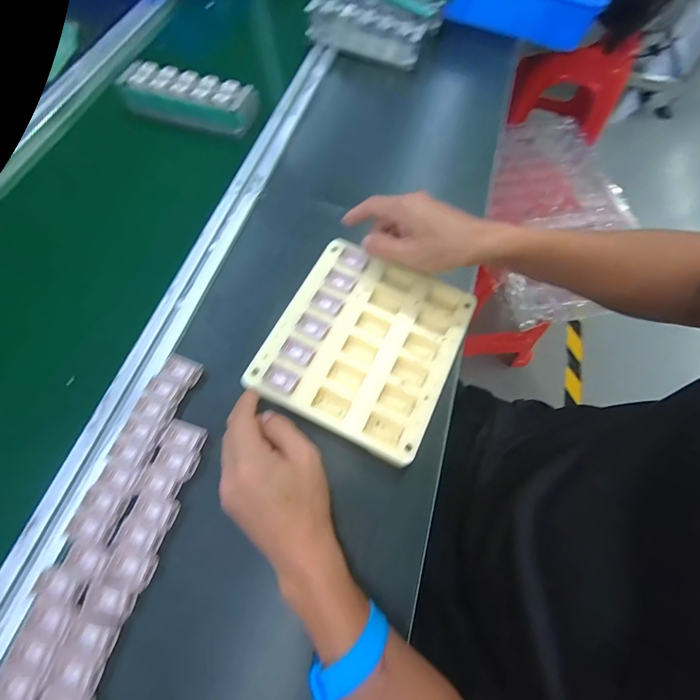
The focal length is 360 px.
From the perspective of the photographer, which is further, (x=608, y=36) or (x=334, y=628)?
(x=608, y=36)

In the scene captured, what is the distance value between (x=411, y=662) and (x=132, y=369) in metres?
0.359

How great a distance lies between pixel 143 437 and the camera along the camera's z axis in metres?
0.341

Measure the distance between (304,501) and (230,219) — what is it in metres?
0.359

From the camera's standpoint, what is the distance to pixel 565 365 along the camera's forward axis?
3.875ft

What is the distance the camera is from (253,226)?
0.453 meters

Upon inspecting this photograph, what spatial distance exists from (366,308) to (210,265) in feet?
0.656

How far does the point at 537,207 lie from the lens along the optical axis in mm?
799

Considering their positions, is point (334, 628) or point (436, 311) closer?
point (334, 628)

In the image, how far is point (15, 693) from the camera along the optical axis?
0.262 meters

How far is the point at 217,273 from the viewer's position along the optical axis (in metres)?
0.431

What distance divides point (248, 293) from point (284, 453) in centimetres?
21.6

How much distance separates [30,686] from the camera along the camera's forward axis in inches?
10.40

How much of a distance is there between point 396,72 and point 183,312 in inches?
22.36

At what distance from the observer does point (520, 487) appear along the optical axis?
33.8cm

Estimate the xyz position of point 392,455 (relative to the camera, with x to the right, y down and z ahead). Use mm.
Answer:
(39, 96, 330)

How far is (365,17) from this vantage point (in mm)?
579

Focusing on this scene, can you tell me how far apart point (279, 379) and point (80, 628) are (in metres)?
0.244

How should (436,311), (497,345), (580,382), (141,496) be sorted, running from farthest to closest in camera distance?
(580,382) > (497,345) > (436,311) > (141,496)

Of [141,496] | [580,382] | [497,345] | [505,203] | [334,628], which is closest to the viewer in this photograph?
[334,628]

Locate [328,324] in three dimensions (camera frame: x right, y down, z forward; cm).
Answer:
(-2.2, -2.6, 37.8)

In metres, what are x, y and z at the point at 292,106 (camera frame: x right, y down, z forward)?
(-0.089, -0.378, 0.562)
